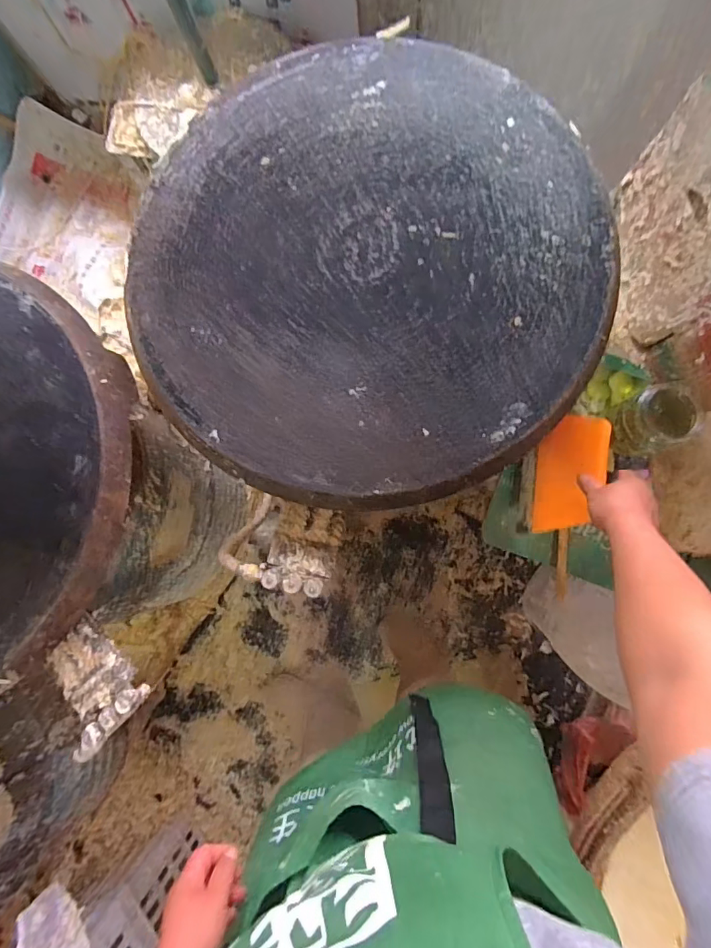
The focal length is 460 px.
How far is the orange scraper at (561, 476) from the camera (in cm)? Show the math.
Edges: (572, 414), (559, 531)
True size ~ 17.3 cm
Size in pixels = sqrt((572 - 559)**2 + (531 - 414)**2) = 118 px
Distance = focal length * true size / size in pixels = 460 * 17.3 / 118 = 67.4 cm
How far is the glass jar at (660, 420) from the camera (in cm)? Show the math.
Edges: (609, 417), (699, 417)
True size ~ 13.4 cm
Size in pixels = 699 - 609 = 90 px
Distance = focal length * true size / size in pixels = 460 * 13.4 / 90 = 68.5 cm
